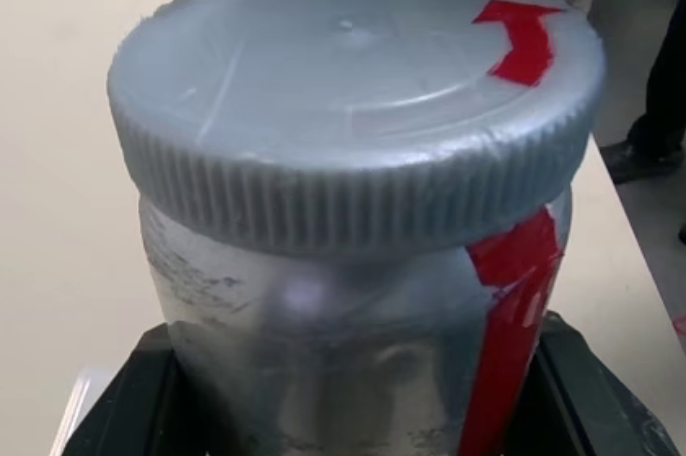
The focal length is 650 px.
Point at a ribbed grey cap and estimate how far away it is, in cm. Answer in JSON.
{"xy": [334, 106], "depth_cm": 6.9}
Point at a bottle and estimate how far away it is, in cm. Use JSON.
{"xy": [356, 134], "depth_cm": 6.5}
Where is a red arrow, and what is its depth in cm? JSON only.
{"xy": [525, 62], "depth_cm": 7.3}
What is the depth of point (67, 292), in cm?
32.5
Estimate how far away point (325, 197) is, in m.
0.064
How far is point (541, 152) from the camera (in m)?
0.067
